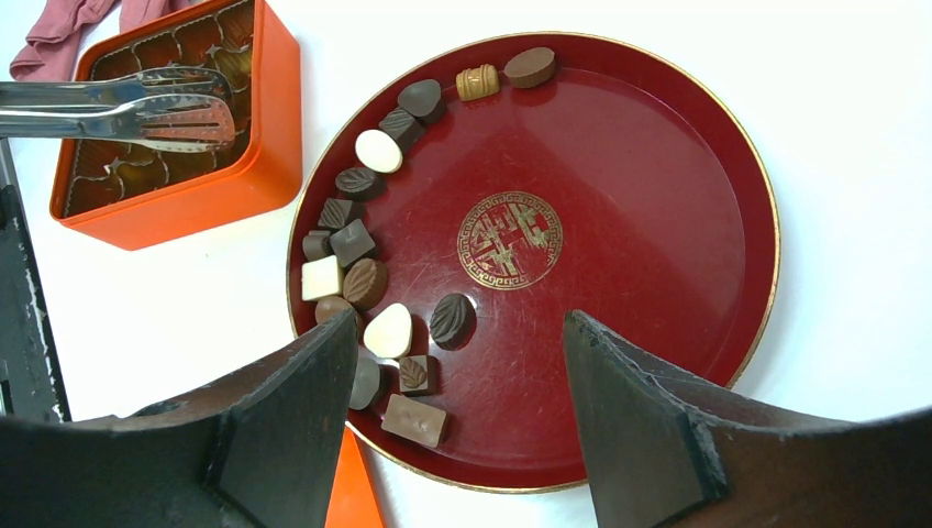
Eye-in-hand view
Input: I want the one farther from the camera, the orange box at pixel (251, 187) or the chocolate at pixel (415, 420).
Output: The orange box.
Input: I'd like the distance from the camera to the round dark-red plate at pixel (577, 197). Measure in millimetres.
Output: 311 mm.
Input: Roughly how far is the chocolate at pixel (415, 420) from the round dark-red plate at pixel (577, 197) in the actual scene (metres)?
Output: 0.173 m.
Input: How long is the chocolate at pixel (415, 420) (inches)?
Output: 1.4 in.
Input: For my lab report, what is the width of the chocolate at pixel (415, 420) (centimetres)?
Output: 2.1 cm.
